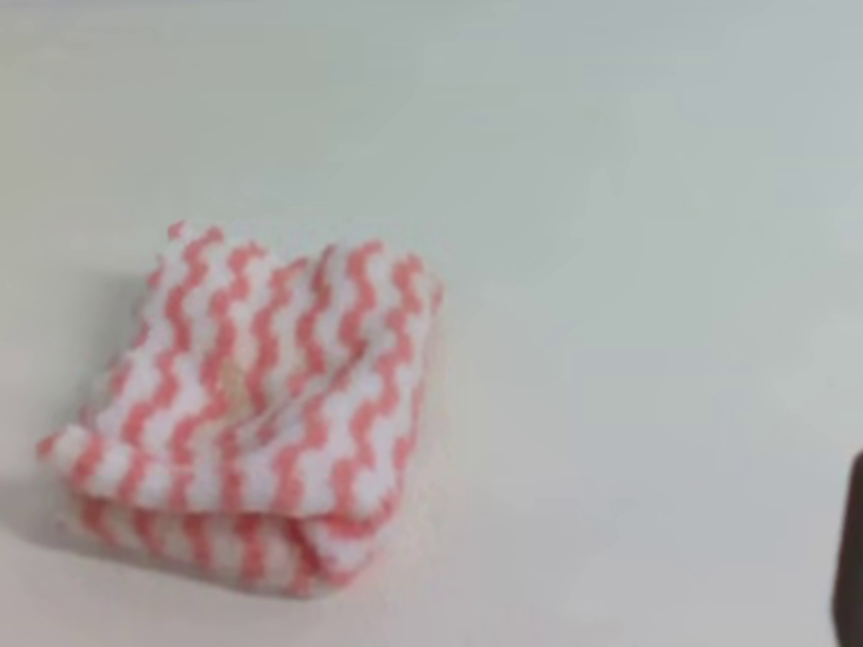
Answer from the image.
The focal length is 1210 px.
teleop here, will the rag fit between the pads at 20 cm open? Write 1 for yes and 0 for no.
1
